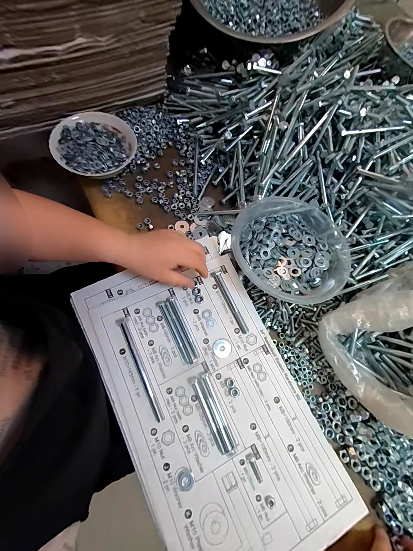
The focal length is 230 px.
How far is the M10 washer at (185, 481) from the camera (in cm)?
28.9
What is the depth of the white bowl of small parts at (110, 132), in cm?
43.9
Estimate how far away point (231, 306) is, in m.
0.357
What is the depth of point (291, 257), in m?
0.362
